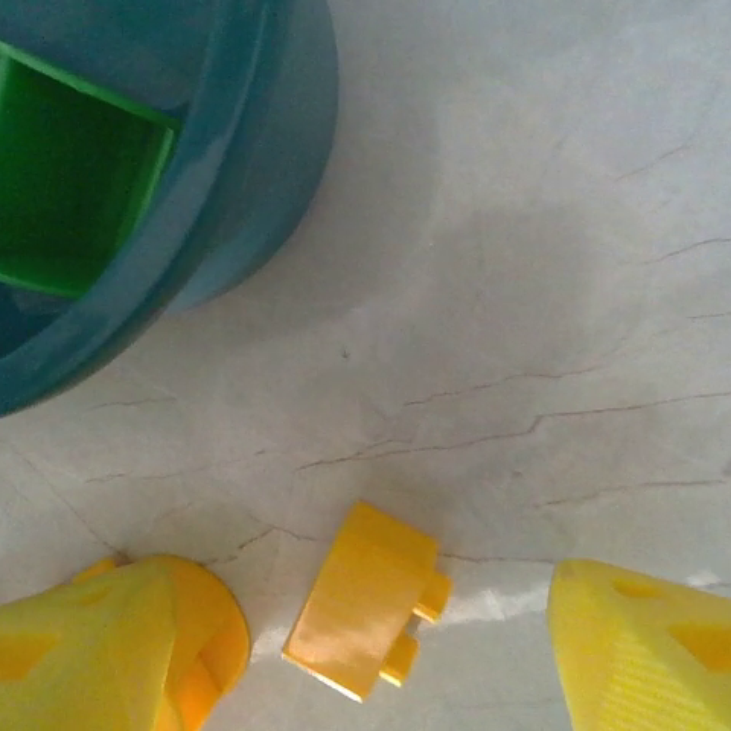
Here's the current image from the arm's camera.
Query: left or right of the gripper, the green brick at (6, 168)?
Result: For the green brick at (6, 168), it's left.
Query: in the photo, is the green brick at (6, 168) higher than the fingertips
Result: Yes.
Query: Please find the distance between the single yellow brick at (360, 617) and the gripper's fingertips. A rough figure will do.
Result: approx 24 mm
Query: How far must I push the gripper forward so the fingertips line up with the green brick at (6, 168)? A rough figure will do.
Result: About 22 mm along the axis.
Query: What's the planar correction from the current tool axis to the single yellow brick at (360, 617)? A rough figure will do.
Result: Shift 1 mm right and 20 mm down.
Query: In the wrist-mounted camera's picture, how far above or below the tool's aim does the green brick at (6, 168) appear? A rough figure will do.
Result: It's 60 mm up.
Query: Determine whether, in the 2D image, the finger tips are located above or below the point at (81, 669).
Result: The finger tips appear above the point at (81, 669) in the 2D image.
